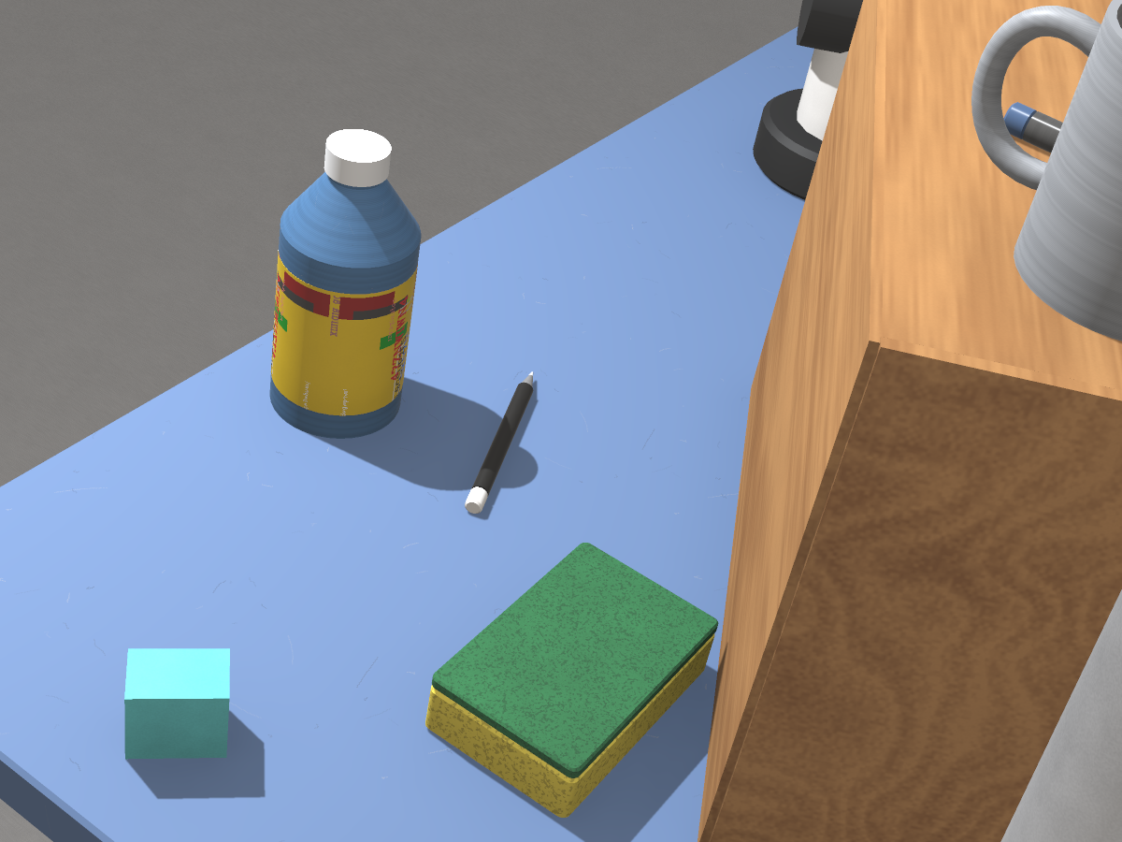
Where along the depth axis is the sponge at x=570, y=677, counting from the camera? (in cm)
Answer:
approx. 69.0cm
Is the bottle at x=344, y=295 located more distant from the camera compared to the mug at x=1076, y=173?
Answer:
yep
How far into the scene is the pen at x=499, y=446, counting from the camera? (in cm)
Answer:
approx. 83.5cm
Which has more distance from the camera: the point at x=724, y=715 or the point at x=156, y=214?
Answer:
the point at x=156, y=214
